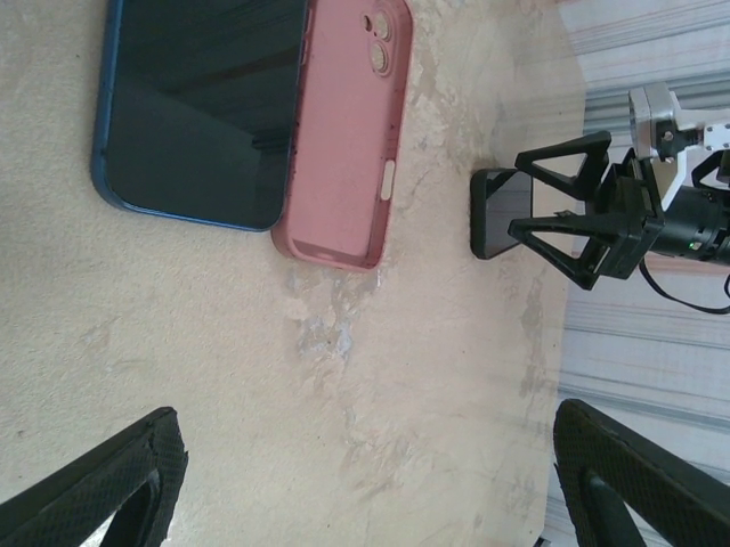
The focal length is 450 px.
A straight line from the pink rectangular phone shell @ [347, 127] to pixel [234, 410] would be 0.14 m long.
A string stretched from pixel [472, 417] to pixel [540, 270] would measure 0.24 m.
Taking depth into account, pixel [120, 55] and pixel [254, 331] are 0.11 m apart.
